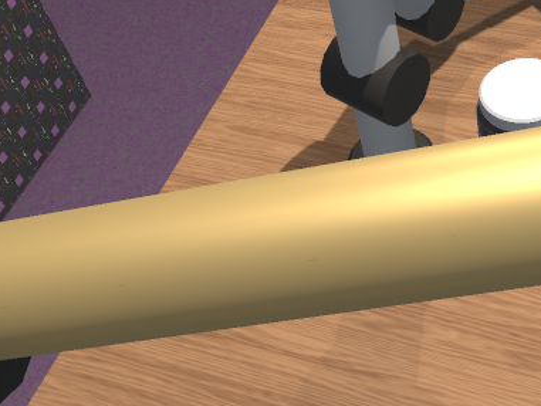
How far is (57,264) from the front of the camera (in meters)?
0.348

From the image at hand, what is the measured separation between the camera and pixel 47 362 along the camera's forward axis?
5.808 ft

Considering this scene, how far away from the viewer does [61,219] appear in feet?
1.185

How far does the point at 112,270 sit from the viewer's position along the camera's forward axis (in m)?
0.340

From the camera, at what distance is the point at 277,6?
97.5 centimetres

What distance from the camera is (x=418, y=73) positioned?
681mm

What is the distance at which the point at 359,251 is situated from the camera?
31.3cm

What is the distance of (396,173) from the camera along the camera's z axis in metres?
0.315

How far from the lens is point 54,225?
1.174ft
